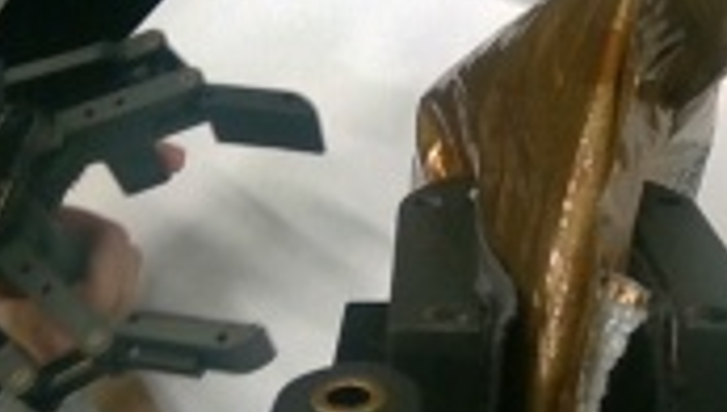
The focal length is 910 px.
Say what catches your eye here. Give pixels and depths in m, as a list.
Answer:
- crumpled foil bag [624,52]: 0.087 m

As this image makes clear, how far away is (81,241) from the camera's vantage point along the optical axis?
1.077 feet

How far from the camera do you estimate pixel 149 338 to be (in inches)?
10.70

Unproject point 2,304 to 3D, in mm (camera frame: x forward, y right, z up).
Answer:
(287, -108, -30)

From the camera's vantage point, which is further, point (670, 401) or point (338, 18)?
point (338, 18)

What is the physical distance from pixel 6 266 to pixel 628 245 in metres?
0.236

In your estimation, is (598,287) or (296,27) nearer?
(598,287)

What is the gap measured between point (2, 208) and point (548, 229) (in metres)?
0.242

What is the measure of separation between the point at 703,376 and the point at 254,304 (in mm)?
297

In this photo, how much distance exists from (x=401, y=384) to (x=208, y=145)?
0.376m

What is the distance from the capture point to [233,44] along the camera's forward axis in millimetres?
472

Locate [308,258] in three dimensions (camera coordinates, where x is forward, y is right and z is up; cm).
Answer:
(35.8, -2.0, -2.0)

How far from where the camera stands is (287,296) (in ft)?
1.161

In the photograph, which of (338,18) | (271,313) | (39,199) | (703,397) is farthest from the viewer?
(338,18)

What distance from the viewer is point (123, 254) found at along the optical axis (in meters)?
0.341

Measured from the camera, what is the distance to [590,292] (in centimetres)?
8.3

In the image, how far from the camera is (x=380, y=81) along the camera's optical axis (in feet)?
1.267

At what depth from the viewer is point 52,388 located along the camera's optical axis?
277 mm
